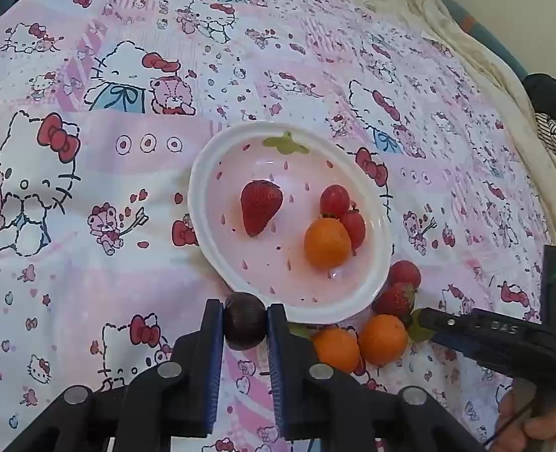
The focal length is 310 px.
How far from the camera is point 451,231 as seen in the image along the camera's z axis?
361 mm

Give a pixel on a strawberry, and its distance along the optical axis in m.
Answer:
(260, 205), 0.251 m

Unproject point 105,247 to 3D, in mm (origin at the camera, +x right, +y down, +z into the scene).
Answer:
(-122, 15, 195)

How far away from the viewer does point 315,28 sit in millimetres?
479

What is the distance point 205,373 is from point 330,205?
0.770 feet

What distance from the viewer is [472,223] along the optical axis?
38.4cm

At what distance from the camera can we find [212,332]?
0.310 ft

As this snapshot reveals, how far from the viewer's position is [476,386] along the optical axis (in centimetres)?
26.6

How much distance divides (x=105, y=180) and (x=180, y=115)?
3.66 inches

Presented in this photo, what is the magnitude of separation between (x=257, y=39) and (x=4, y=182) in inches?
15.01

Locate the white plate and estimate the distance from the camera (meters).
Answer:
(204,233), 0.220 meters

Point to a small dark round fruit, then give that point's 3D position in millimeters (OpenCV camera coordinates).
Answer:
(244, 321), at (-12, 36, 112)

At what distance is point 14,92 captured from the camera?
0.594 feet

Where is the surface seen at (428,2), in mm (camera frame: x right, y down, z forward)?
(680, -956, 953)

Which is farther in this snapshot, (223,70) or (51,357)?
(223,70)

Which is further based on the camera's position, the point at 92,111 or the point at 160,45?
the point at 160,45

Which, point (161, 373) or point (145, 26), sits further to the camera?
point (145, 26)

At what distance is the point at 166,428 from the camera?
0.058 metres

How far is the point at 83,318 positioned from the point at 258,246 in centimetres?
15.2

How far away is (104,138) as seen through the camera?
0.222 meters
